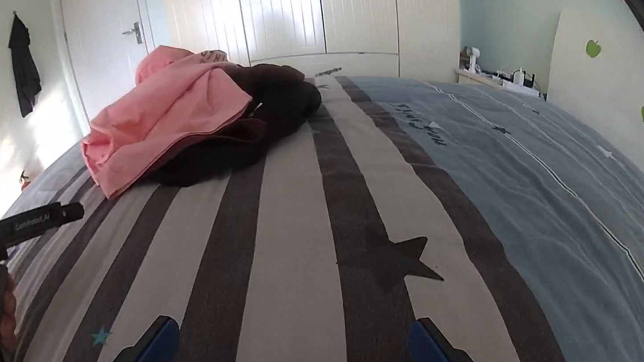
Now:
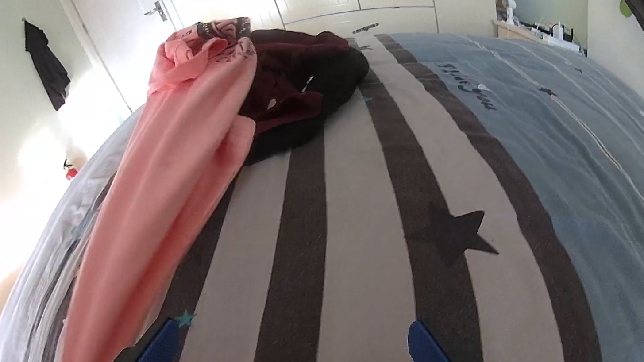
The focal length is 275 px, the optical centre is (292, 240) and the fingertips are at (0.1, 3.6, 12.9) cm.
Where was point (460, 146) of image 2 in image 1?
[405, 176]
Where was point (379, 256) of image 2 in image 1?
[309, 279]
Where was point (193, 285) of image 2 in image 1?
[113, 303]
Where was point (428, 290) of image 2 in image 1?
[361, 316]
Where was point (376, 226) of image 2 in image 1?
[308, 250]
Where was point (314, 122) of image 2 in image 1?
[256, 149]
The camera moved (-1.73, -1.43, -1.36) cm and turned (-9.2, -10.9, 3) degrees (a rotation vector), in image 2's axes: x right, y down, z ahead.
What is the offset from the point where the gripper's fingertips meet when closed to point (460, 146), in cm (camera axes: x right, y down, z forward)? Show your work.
Same point in image 1: (405, 176)
Lens distortion: too large to triangulate
Depth ≈ 23.3 cm
Right of the camera ≈ 17.4 cm
Down from the camera ≈ -9.7 cm
From the fingertips = (right, down, depth) - fingertips = (17.4, -9.7, 23.3) - (0.1, 3.6, 12.9) = (17.3, -13.3, 10.4) cm
Would closing now pinch that exact spot? no
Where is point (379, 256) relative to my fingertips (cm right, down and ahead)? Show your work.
Same point in image 1: (309, 279)
Lens distortion: small
Corrected for the turn = (309, 279) rotated by (9.2, 10.9, -3) degrees = (363, 233)
Disparity in y = 233 - 256 = -23 px
Pixels from centre = 233 - 240 = -7 px
Depth = (focal length * move down - pixels from centre * move ahead) / disparity = (275 * (-1.43) - (-7) * (-1.36)) / (-23) = (-393.25 - 9.52) / (-23) = -402.77 / (-23) = 17.5 cm
Right of the camera ≈ 5.8 cm
Down from the camera ≈ 1.1 cm
From the fingertips = (right, down, depth) - fingertips = (5.8, 1.1, 17.5) - (0.1, 3.6, 12.9) = (5.7, -2.5, 4.6) cm
Would closing now pinch that exact spot? no
